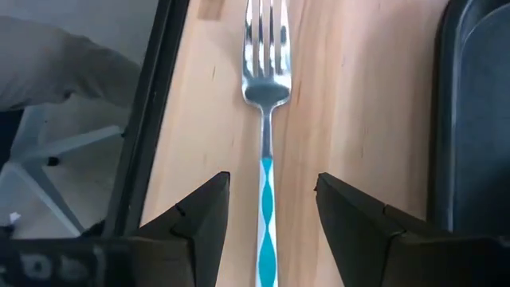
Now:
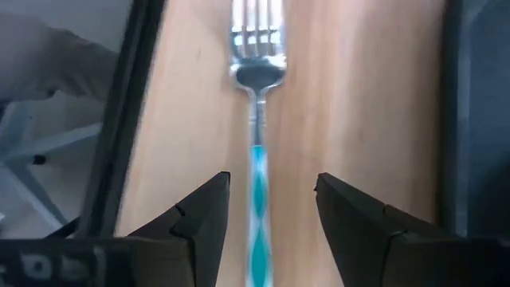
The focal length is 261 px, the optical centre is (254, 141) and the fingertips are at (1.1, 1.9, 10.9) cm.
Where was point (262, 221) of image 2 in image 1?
[268, 226]
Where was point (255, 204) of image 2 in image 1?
[262, 211]
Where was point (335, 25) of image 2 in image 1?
[339, 48]
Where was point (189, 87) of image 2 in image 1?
[205, 102]
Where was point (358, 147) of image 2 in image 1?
[358, 161]
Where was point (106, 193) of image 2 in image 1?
[129, 198]
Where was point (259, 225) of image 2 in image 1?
[266, 229]
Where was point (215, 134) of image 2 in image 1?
[228, 145]
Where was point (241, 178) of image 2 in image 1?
[253, 189]
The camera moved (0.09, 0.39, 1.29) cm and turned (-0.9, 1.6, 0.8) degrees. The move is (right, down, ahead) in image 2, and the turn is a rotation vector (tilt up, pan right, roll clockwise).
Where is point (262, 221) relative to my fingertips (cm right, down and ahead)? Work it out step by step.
In image 1: (268, 226)
Lens distortion: small
Without the rotation = (268, 226) rotated by (0.9, -1.6, -0.8) degrees = (262, 221)
Shift in x = 262 - 262 = 0 px, too small to triangulate
Estimated depth ≈ 11.1 cm
Right of the camera = (x - centre x) × depth / focal length = (262 - 254) × 11.1 / 261 = 0.3 cm
Down from the camera = (y - centre y) × depth / focal length = (221 - 141) × 11.1 / 261 = 3.4 cm
From the fingertips = (right, down, depth) - fingertips = (0.3, 3.4, 11.1) - (1.1, 1.9, 10.9) = (-0.8, 1.5, 0.2) cm
Between the fingers? maybe
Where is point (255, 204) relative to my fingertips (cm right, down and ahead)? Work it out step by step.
In image 1: (262, 211)
Lens distortion: small
Without the rotation = (262, 211) rotated by (0.9, -1.6, -0.8) degrees = (256, 207)
Shift in y = 207 - 204 = 3 px, too small to triangulate
Estimated depth ≈ 11.2 cm
Right of the camera = (x - centre x) × depth / focal length = (255 - 254) × 11.2 / 261 = 0.0 cm
Down from the camera = (y - centre y) × depth / focal length = (204 - 141) × 11.2 / 261 = 2.7 cm
From the fingertips = (right, down, depth) - fingertips = (0.0, 2.7, 11.2) - (1.1, 1.9, 10.9) = (-1.1, 0.8, 0.3) cm
Between the fingers? yes
